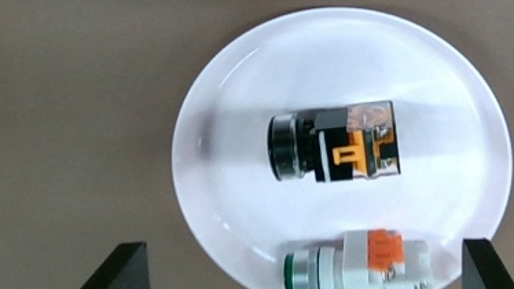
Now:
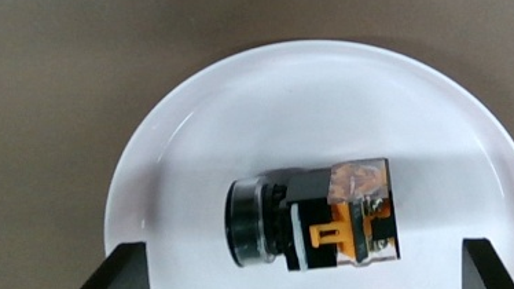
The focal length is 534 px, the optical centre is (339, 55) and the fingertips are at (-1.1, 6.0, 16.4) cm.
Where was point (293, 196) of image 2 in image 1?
[320, 126]
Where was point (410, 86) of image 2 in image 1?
[412, 45]
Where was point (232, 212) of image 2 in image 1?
[273, 138]
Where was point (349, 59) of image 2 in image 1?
[364, 23]
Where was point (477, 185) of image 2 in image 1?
[462, 125]
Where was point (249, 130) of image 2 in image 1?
[284, 76]
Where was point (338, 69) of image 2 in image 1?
[355, 31]
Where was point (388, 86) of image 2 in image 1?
[395, 44]
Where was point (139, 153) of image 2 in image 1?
[197, 96]
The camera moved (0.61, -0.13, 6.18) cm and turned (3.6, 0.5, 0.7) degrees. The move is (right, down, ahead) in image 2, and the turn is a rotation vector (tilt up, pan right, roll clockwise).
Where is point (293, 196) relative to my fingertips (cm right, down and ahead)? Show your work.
Same point in image 1: (320, 126)
Lens distortion: small
With the camera's turn undone = (320, 126) rotated by (-3.6, -0.5, -0.7) degrees = (316, 161)
Parallax in y = 161 − 196 = -35 px
Pixels from centre = 161 − 55 = 106 px
Depth = (focal length × move down − pixels from centre × move ahead) ÷ parallax = (534 × (-0.13) − 106 × 6.18) ÷ (-35) = (-69.42 − 655.08) ÷ (-35) = -724.5 ÷ (-35) = 20.7 cm
Right of the camera = (x − centre x) × depth ÷ focal length = (293 − 339) × 20.7 ÷ 534 = -1.8 cm
Down from the camera = (y − centre y) × depth ÷ focal length = (196 − 55) × 20.7 ÷ 534 = 5.5 cm
Offset = (right, down, depth) − fingertips = (-1.8, 5.5, 20.7) − (-1.1, 6.0, 16.4) = (-0.7, -0.5, 4.3) cm
Between the fingers? no
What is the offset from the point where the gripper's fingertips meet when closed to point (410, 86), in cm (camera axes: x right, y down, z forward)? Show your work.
Same point in image 1: (412, 45)
Lens distortion: small
With the camera's turn undone = (412, 45) rotated by (-3.6, -0.5, -0.7) degrees = (407, 78)
Parallax in y = 78 − 86 = -8 px, too small to triangulate
Depth by eye ≈ 21.7 cm
Right of the camera = (x − centre x) × depth ÷ focal length = (410 − 339) × 21.7 ÷ 534 = 2.9 cm
Down from the camera = (y − centre y) × depth ÷ focal length = (86 − 55) × 21.7 ÷ 534 = 1.3 cm
Offset = (right, down, depth) − fingertips = (2.9, 1.3, 21.7) − (-1.1, 6.0, 16.4) = (4.0, -4.7, 5.3) cm
Between the fingers? no
